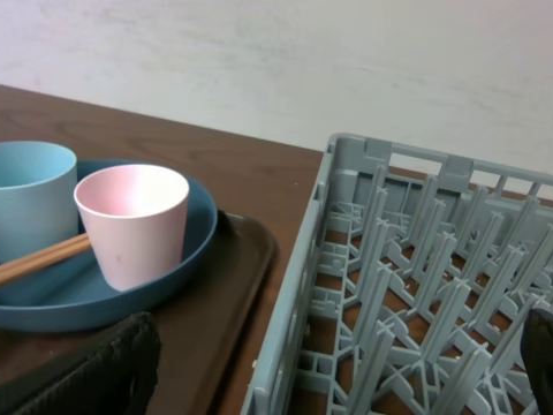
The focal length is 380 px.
Which side is the dark-blue plate at (44, 294) on compared to the brown serving tray at (201, 317) in the image, right or left? Answer: Left
relative to the dark-blue plate at (44, 294), is the pink cup at (131, 196) left or right in the picture? Answer: Right
Holding the light-blue cup at (21, 172) in place, would the gripper need a rightward shift to come in line with it? Answer: No
In the image, does the pink cup at (131, 196) appear up or down from the dark-blue plate at (44, 294)? Answer: Up
